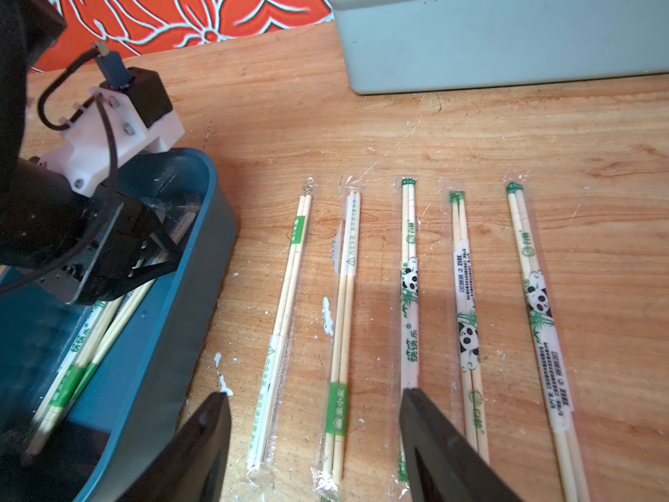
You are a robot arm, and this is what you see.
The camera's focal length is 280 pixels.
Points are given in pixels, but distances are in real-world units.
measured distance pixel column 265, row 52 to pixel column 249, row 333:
15 inches
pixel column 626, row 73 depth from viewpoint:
10 inches
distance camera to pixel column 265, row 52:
16 inches
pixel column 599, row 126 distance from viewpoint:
10 inches
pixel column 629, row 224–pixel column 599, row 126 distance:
4 inches
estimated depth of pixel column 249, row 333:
9 inches
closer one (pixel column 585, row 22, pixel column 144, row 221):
Pixel column 144, row 221
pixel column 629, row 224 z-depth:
8 inches
